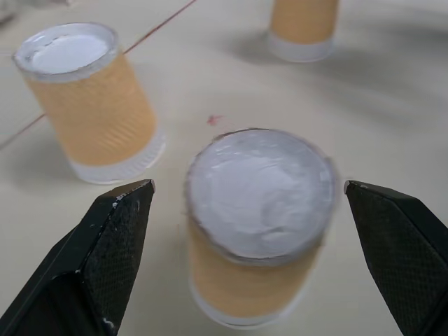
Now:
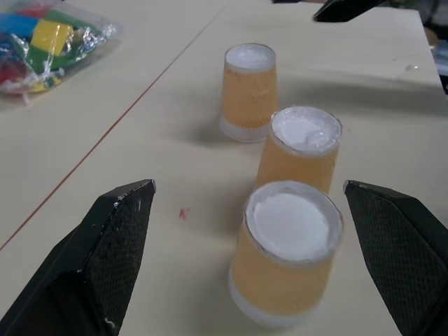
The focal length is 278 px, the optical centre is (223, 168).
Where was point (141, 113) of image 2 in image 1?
[184, 22]
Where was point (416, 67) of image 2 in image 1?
out of view
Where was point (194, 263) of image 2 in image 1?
hidden
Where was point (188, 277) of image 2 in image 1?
hidden
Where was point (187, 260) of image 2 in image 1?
hidden
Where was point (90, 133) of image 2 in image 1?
[128, 36]
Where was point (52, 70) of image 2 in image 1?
out of view
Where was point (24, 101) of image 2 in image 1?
[67, 2]
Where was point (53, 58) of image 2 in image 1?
out of view
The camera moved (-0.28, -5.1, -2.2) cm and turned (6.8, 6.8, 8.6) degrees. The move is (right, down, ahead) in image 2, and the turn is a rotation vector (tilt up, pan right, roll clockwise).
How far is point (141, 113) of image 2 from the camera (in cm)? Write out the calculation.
In image 1: (184, 22)
Lens distortion: small
With the camera's turn undone = (184, 22) rotated by (-6.8, -6.8, -8.6) degrees = (134, 68)
Parallax in y = 68 − 113 = -45 px
Pixels from centre = 68 − 168 = -100 px
Depth = (focal length × move down − pixels from centre × move ahead) / parallax = (278 × (-5.1) − (-100) × (-2.2)) / (-45) = (-1417.8 − 220) / (-45) = -1637.8 / (-45) = 36.4 cm
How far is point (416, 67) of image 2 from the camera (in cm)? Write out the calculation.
In image 1: out of view, so can't triangulate
Estimated depth ≈ 42.0 cm
